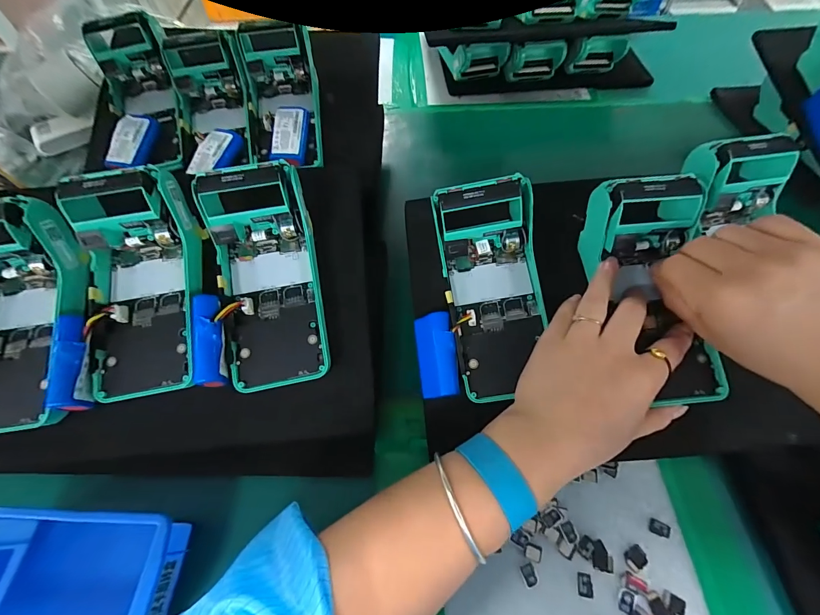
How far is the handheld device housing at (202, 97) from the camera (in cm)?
39.8
